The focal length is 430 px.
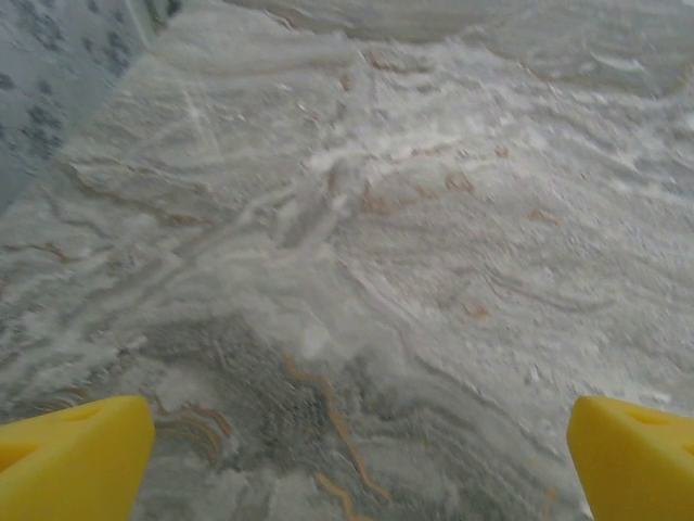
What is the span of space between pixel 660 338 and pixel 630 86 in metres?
0.173

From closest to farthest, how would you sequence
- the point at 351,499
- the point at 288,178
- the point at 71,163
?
the point at 351,499
the point at 288,178
the point at 71,163

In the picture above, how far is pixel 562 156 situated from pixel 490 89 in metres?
0.070

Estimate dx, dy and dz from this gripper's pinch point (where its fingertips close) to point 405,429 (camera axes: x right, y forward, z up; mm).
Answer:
(17, 53, -23)

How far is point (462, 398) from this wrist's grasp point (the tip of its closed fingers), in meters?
0.071

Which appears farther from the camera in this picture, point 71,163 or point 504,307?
point 71,163

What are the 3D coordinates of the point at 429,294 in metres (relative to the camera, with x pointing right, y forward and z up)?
(0.032, 0.177, -0.014)

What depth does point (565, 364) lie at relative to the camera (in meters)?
0.156

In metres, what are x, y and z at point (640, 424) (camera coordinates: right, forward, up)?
(0.051, 0.074, -0.029)

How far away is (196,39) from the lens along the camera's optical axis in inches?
12.90

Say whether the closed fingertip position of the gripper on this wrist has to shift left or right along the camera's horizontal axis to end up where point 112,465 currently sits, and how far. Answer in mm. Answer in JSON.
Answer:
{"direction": "left", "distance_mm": 47}

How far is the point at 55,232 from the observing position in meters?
0.213

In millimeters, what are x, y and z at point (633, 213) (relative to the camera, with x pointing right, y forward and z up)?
(131, 196, 22)

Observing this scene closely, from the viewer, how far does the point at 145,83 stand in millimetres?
294

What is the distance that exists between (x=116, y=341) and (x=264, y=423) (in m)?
0.074

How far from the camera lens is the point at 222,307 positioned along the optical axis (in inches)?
7.10

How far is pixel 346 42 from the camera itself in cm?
30.9

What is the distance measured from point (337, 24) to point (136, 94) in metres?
0.158

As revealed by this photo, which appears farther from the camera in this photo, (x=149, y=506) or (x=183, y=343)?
(x=183, y=343)

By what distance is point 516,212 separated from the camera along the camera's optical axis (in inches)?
7.91

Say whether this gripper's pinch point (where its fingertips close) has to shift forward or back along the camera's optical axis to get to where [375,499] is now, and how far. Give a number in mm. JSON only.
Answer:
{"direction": "forward", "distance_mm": 41}

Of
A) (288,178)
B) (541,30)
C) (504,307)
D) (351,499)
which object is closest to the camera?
(351,499)

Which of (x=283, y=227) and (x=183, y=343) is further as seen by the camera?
(x=283, y=227)

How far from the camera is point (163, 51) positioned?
320 mm

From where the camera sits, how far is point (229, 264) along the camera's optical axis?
19.4 cm

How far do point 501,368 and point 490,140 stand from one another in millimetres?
132

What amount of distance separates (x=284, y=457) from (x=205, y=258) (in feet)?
0.319
